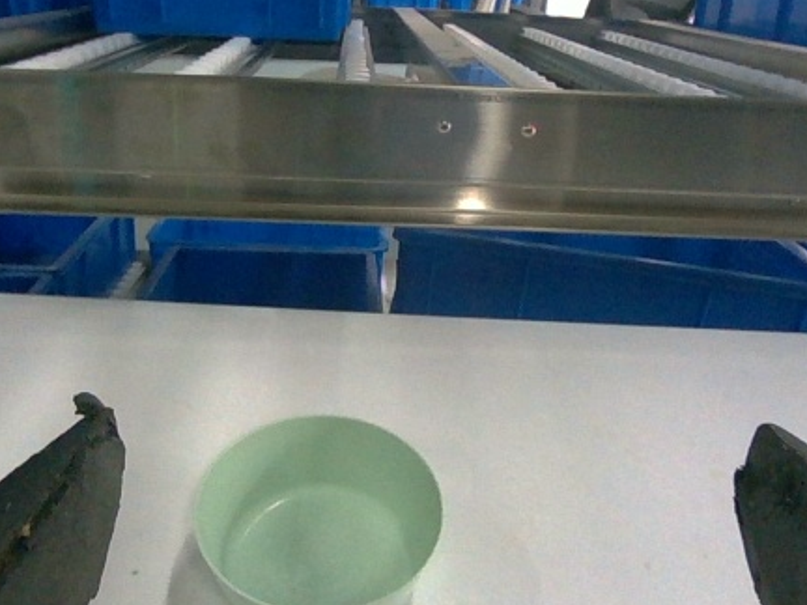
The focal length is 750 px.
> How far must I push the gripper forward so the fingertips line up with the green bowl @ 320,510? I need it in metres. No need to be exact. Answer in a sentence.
Counting only the direction the gripper points, the green bowl @ 320,510 is ahead of the jaw tips by 0.21m.
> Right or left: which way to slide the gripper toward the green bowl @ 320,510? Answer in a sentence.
Relative to my fingers, the green bowl @ 320,510 is on my left.
